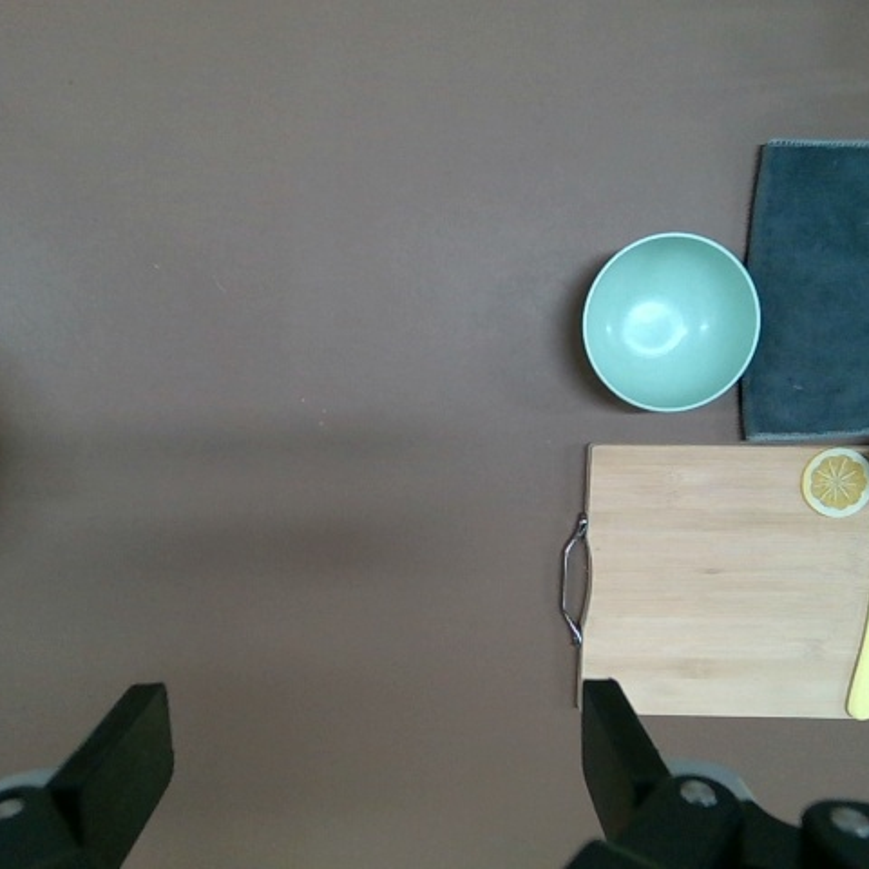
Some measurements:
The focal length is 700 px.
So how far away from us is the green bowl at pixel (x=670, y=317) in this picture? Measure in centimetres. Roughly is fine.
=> 56 centimeters
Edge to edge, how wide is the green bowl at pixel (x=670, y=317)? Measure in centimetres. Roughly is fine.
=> 13 centimeters
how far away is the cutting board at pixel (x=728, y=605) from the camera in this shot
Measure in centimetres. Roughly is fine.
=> 59 centimeters
